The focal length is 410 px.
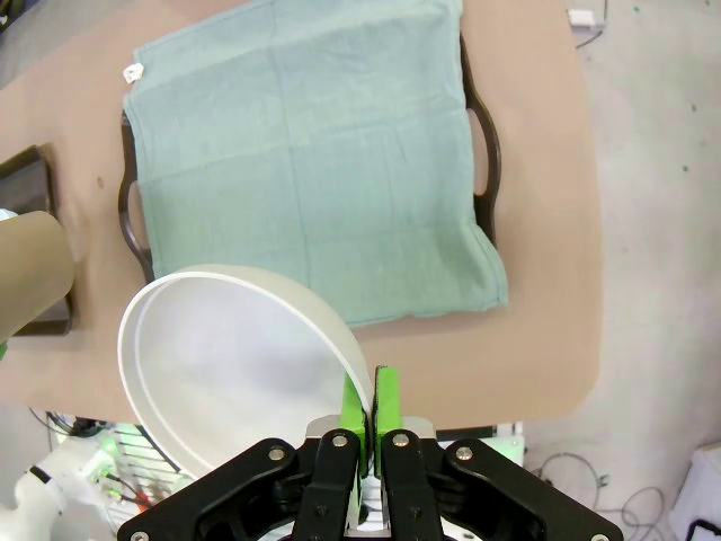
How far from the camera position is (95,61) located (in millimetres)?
417

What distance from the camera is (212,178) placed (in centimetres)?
42.3

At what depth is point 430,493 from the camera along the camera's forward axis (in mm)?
87

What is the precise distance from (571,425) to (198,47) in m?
1.699

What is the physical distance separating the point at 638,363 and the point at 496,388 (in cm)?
131.1

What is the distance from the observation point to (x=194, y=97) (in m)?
0.394

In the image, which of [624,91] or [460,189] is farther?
[624,91]

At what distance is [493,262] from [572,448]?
4.927 ft

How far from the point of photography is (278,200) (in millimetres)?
417

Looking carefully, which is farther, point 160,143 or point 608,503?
point 608,503

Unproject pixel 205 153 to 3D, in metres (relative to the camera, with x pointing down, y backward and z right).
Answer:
(-0.139, -0.417, -0.173)

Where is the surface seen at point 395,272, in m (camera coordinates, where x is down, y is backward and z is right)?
(-0.007, -0.407, 0.034)

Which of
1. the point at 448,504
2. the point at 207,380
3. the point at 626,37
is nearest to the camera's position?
the point at 448,504

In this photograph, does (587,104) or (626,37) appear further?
(626,37)

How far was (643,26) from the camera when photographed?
103.0cm

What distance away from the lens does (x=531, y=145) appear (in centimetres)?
37.5

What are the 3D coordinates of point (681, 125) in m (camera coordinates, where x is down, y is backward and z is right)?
(-0.566, -1.101, 1.175)

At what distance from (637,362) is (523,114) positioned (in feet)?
4.662

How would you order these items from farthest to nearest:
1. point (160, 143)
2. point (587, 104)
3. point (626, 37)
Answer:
point (626, 37) > point (160, 143) > point (587, 104)

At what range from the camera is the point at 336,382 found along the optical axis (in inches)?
6.30

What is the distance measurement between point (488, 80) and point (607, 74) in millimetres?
1160

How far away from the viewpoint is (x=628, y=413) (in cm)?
138.7

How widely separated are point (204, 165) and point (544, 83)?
0.374 metres
